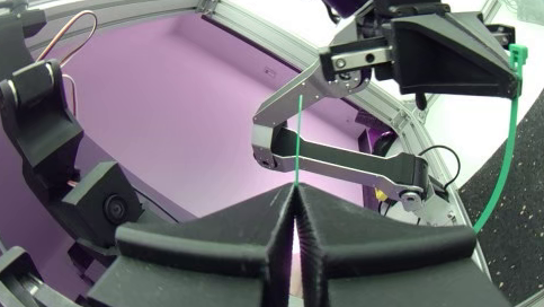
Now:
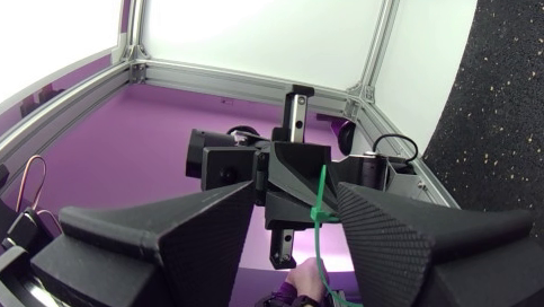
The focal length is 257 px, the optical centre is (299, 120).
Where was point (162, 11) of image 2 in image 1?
out of view
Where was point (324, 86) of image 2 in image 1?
[382, 88]
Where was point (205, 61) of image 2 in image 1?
[279, 19]
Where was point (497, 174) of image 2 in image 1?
[528, 228]
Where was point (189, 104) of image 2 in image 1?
[232, 61]
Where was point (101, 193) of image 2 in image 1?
[116, 110]
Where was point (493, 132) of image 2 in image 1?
[537, 187]
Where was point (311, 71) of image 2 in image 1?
hidden
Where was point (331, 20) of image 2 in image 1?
hidden
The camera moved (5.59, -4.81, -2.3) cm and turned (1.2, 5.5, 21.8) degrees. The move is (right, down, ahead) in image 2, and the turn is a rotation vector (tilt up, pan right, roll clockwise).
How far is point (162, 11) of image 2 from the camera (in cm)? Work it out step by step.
Match in image 1: out of view, so can't triangulate
Estimated depth ≈ 64.9 cm
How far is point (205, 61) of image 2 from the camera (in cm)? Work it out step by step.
Match in image 1: (279, 19)
Lens distortion: too large to triangulate
Estimated depth ≈ 73.5 cm
